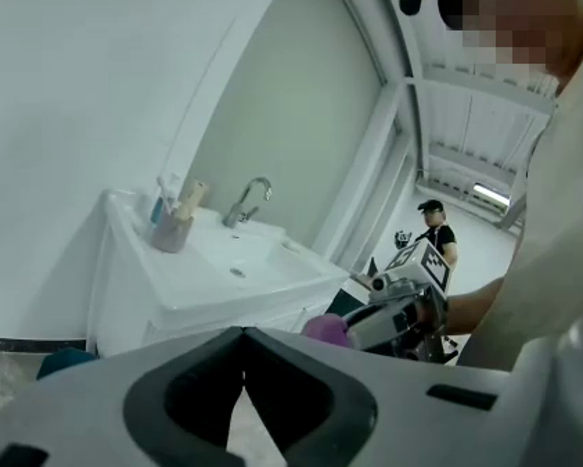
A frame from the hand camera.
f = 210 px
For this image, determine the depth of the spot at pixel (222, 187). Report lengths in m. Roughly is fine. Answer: 0.98 meters
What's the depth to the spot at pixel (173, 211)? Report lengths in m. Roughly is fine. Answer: 0.45 meters
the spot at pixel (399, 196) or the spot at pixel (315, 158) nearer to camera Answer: the spot at pixel (315, 158)
